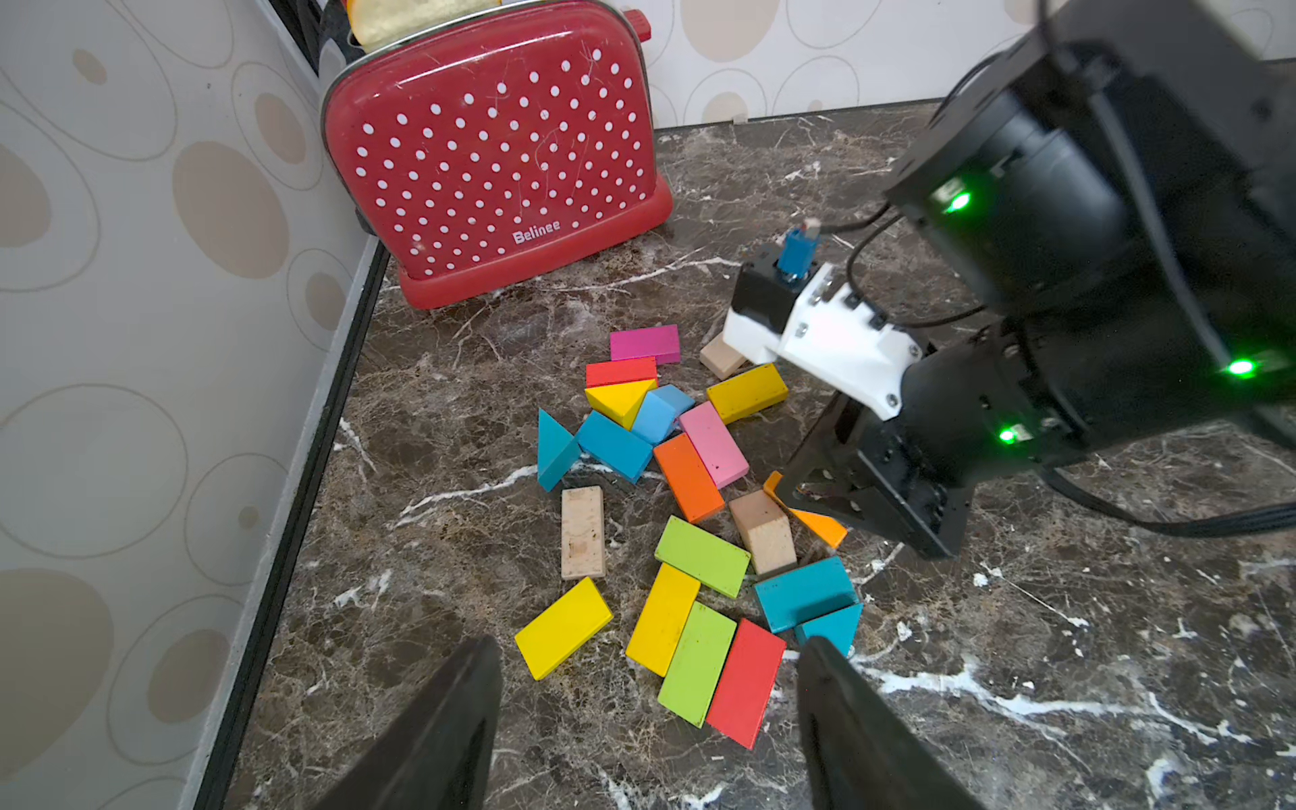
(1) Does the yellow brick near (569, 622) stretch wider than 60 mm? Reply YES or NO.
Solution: NO
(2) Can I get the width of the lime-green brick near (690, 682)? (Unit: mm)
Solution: 30 mm
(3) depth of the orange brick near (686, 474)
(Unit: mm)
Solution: 338 mm
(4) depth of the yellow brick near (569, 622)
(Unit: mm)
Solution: 301 mm
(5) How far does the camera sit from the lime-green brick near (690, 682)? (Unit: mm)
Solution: 278 mm
